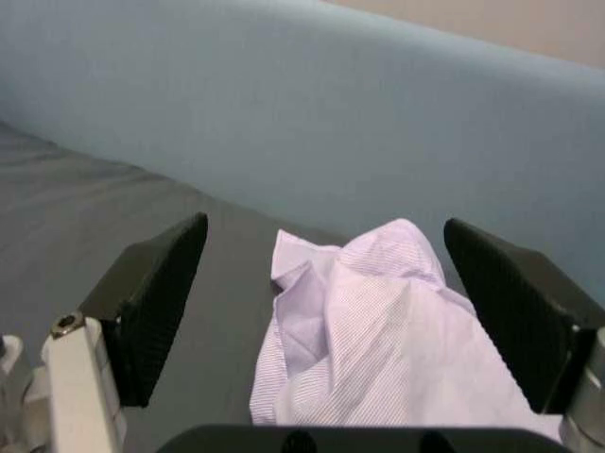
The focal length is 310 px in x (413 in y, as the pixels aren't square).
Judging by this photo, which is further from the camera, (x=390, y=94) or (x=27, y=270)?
(x=390, y=94)

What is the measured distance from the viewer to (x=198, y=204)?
65.9 cm

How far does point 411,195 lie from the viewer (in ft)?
2.204

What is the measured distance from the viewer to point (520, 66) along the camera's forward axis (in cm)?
59.6

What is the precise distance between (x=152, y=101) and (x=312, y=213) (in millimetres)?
421

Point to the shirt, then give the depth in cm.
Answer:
(378, 349), 32.2 cm

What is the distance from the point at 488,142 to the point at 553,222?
0.191m

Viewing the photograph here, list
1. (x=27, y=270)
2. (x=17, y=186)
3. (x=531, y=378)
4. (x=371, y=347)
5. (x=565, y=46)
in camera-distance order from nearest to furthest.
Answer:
(x=531, y=378) → (x=371, y=347) → (x=27, y=270) → (x=17, y=186) → (x=565, y=46)

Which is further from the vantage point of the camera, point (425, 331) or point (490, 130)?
point (490, 130)

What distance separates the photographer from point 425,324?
37.4 cm

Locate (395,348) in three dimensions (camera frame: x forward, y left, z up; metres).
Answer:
(0.335, -0.105, -0.098)

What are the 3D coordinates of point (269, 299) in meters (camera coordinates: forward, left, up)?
(0.457, 0.043, -0.079)

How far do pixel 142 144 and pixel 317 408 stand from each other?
2.221ft

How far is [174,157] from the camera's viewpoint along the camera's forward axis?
2.429 ft

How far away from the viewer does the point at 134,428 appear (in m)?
0.290

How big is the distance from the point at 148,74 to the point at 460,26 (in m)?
0.711

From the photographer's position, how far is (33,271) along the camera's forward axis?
393 mm

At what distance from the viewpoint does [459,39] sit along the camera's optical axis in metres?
0.618
